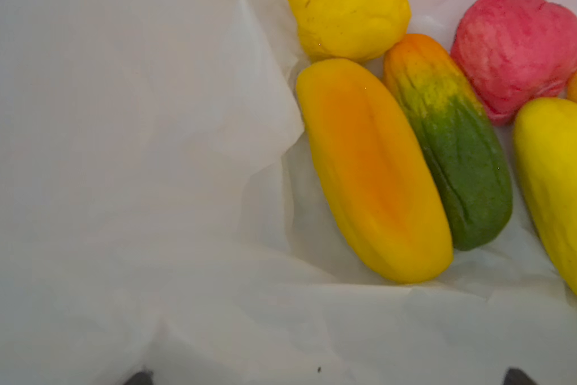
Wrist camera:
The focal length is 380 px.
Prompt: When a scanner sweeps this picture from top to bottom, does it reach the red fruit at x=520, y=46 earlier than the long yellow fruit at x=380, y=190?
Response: yes

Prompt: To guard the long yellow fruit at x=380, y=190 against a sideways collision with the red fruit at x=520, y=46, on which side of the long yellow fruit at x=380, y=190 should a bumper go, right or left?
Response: right

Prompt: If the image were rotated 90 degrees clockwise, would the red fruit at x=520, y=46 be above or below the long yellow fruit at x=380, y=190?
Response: below

